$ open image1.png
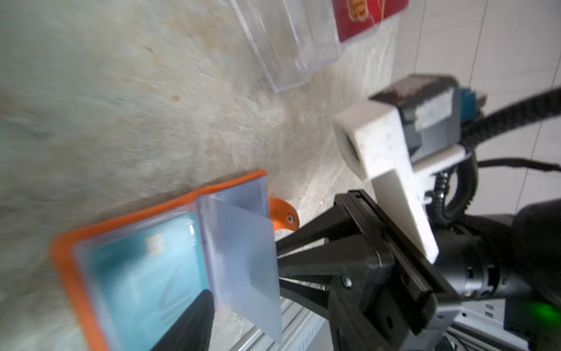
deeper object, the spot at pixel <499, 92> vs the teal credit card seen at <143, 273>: The spot at pixel <499, 92>.
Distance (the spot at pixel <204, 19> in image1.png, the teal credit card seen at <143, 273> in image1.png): 0.15 metres.
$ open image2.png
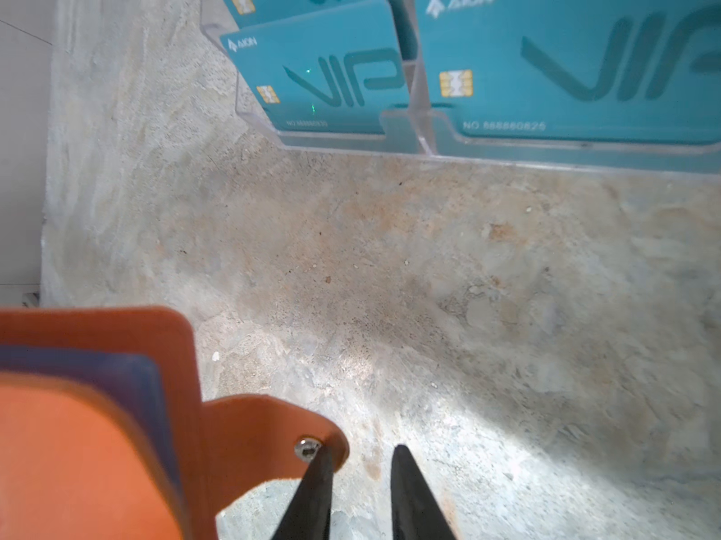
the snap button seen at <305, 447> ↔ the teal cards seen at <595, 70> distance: 0.13 metres.
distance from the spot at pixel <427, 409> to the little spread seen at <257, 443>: 0.08 metres.
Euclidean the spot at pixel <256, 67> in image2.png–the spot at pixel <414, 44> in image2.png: 0.08 metres.
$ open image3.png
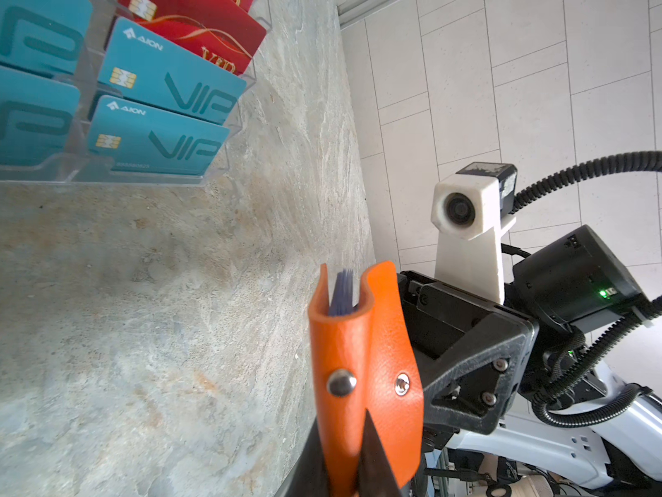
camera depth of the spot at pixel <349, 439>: 0.06 metres.
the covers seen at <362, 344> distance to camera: 0.07 metres.
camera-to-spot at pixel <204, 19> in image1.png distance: 0.13 metres.
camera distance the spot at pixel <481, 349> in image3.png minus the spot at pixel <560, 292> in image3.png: -0.04 metres.
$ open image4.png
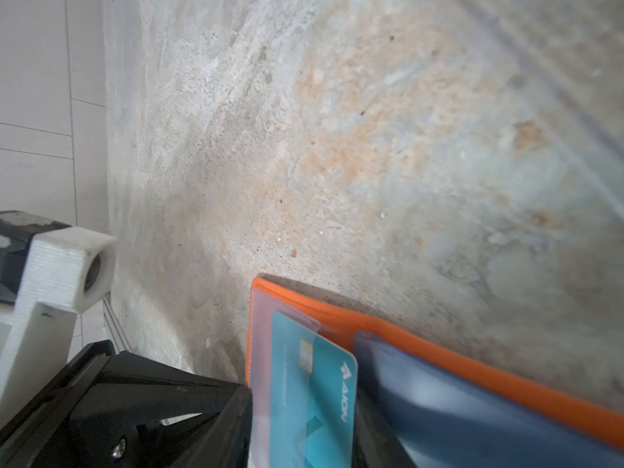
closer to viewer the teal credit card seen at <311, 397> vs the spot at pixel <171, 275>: The teal credit card seen at <311, 397>.
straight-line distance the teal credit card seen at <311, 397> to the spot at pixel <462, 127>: 0.10 metres.
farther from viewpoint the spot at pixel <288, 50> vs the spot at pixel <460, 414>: The spot at pixel <288, 50>.
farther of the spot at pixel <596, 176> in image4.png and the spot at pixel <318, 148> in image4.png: The spot at pixel <318, 148> in image4.png.
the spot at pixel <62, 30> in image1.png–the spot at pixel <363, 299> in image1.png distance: 0.20 metres.
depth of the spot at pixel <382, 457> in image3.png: 0.07 metres.
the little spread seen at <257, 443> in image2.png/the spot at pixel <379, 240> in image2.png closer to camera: The little spread seen at <257, 443> in image2.png.
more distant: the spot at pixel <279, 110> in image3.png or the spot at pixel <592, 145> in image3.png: The spot at pixel <592, 145> in image3.png.
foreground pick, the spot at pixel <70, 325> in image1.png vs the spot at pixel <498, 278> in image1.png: The spot at pixel <70, 325> in image1.png.
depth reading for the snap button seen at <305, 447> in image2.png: 0.09 metres.
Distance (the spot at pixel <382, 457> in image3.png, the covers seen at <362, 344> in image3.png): 0.03 metres.
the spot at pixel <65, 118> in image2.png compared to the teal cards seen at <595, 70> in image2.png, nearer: The teal cards seen at <595, 70> in image2.png.
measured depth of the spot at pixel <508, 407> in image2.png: 0.12 metres.
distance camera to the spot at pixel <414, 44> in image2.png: 0.11 metres.
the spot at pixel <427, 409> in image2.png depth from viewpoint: 0.14 metres.
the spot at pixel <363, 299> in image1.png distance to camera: 0.12 metres.
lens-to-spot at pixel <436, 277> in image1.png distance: 0.10 metres.
